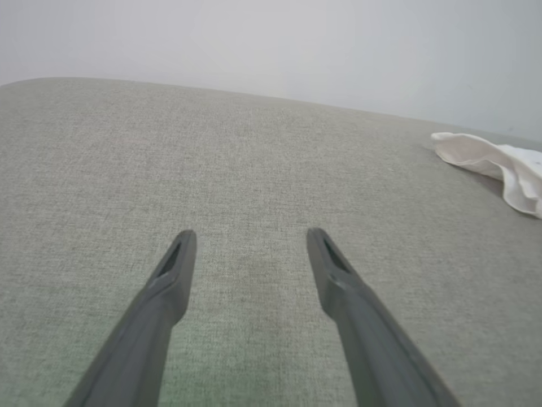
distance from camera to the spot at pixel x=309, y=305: 0.152 m.
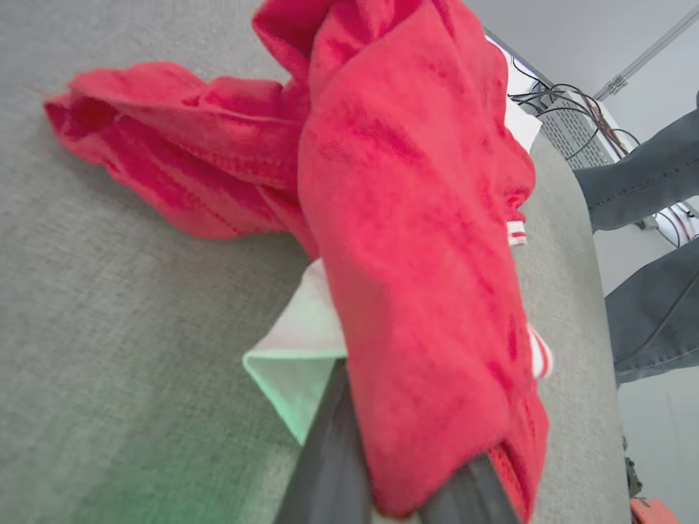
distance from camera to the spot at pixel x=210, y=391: 0.116 m.
